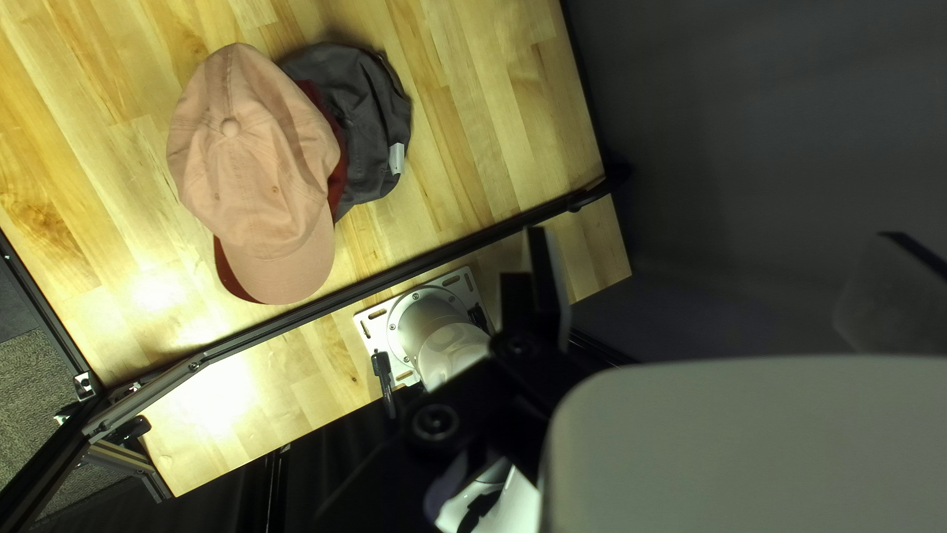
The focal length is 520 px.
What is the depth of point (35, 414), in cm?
130.0
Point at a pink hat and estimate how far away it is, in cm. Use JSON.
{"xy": [251, 139], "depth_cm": 52.2}
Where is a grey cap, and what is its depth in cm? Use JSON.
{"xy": [350, 73], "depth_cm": 61.3}
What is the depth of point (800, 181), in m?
0.528
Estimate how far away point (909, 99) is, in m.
0.409
